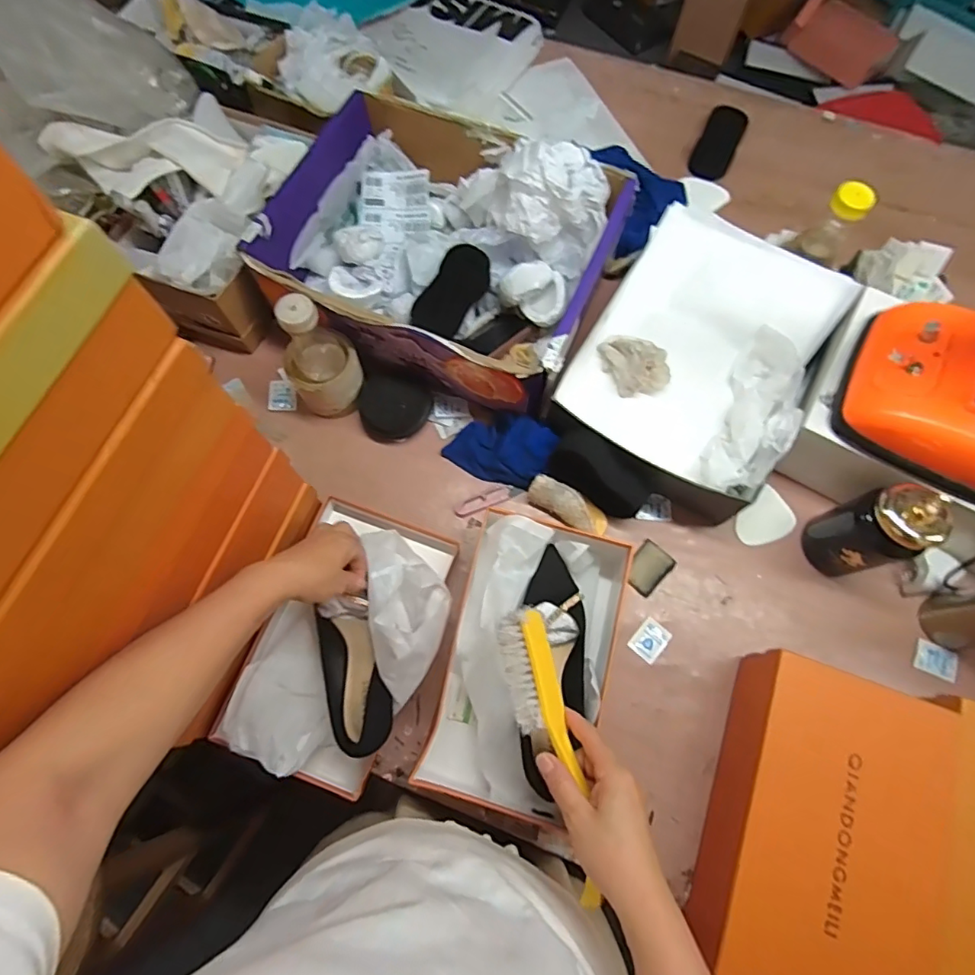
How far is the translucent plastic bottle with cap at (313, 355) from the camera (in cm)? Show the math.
Edges: (286, 293), (346, 414)
True size across the view ≈ 16.2 cm
Size in pixels = √((346 − 286)² + (414 − 293)²) = 135 px
Focal length ≈ 540 px
Distance = focal length × true size / size in pixels = 540 × 16.2 / 135 = 64.8 cm
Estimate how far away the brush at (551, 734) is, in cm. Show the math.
Edges: (568, 601), (594, 910)
True size across the view ≈ 26.0 cm
Size in pixels = √((594 − 568)² + (910 − 601)²) = 310 px
Distance = focal length × true size / size in pixels = 540 × 26.0 / 310 = 45.3 cm
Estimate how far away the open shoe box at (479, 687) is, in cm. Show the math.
Edges: (562, 525), (483, 806)
True size across the view ≈ 31.6 cm
Size in pixels = √((562 − 483)² + (806 − 525)²) = 292 px
Distance = focal length × true size / size in pixels = 540 × 31.6 / 292 = 58.4 cm
